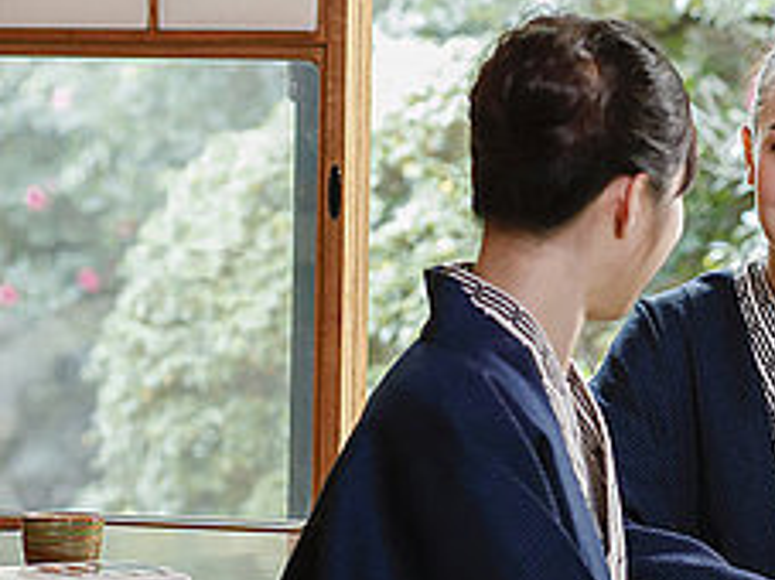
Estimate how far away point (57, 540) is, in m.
3.428
